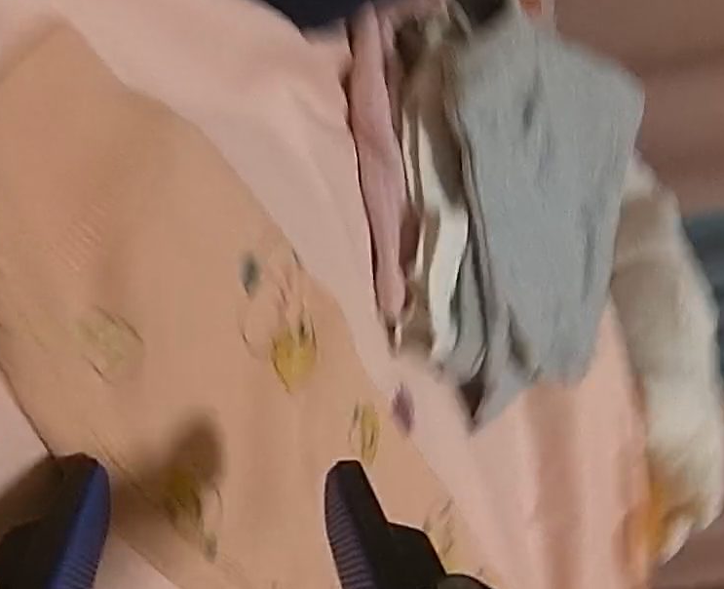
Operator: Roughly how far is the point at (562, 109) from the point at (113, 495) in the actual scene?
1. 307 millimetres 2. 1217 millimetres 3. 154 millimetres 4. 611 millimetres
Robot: 1
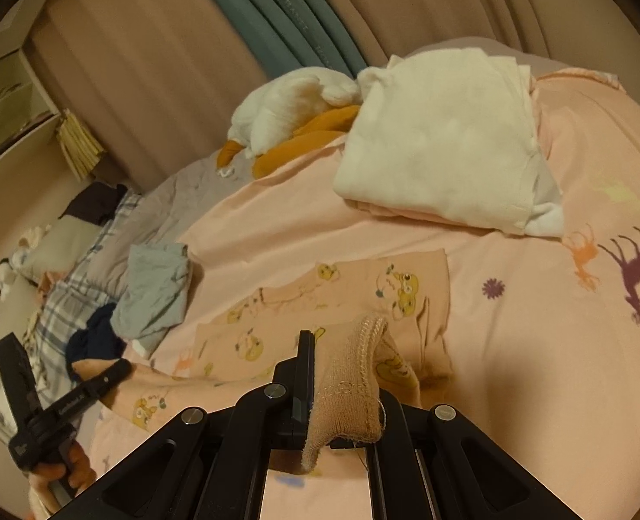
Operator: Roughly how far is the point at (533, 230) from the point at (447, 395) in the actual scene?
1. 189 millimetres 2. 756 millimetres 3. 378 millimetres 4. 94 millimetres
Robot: 1
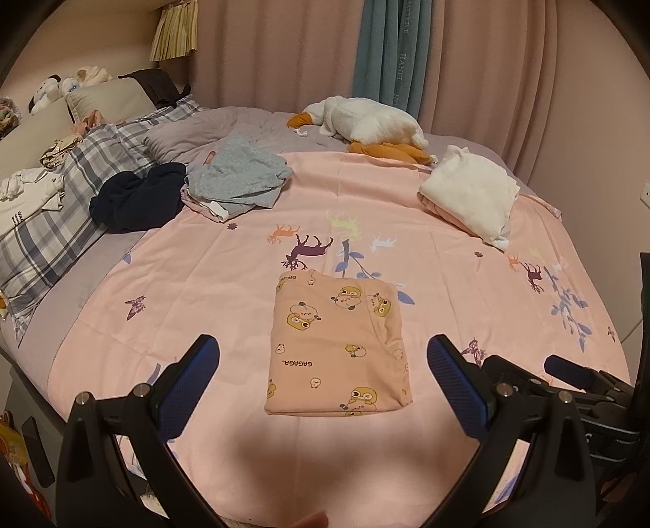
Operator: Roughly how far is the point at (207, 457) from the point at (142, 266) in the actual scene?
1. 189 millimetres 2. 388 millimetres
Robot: 2
